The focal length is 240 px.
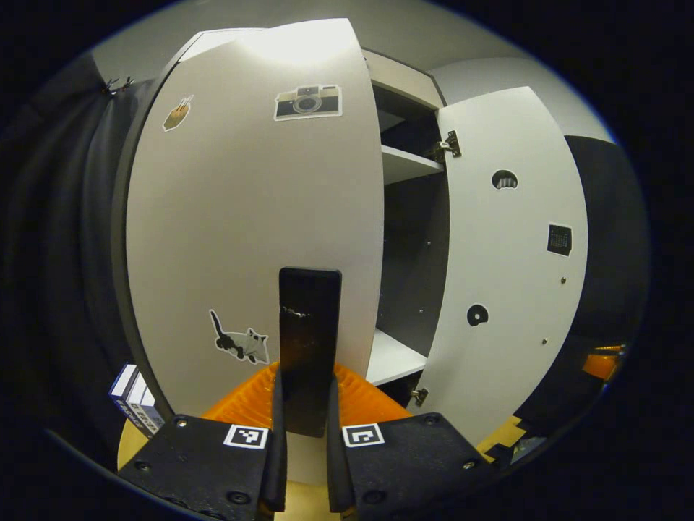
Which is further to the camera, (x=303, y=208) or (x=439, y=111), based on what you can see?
(x=439, y=111)

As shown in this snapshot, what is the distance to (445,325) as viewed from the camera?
1.320 ft

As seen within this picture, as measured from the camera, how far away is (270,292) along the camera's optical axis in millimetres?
139

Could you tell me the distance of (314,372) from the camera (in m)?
0.106

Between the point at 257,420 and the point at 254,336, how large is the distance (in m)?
0.084

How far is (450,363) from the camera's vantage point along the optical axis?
378 mm

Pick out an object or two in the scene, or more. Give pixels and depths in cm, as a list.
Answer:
- cat sticker (240, 341): 14.6 cm

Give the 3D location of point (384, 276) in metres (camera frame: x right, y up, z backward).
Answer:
(0.098, -0.048, -0.598)

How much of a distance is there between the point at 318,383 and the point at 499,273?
32.6cm

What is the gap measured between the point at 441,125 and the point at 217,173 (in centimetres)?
44.0

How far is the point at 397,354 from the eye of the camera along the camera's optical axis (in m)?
0.474

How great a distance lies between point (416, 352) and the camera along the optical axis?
47.7 centimetres

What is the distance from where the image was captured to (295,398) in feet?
0.356

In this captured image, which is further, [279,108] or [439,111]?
[439,111]

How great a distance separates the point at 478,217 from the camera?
335 mm

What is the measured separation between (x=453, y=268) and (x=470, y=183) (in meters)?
0.172

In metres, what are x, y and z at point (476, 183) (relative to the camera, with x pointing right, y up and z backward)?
(0.226, 0.144, -0.328)
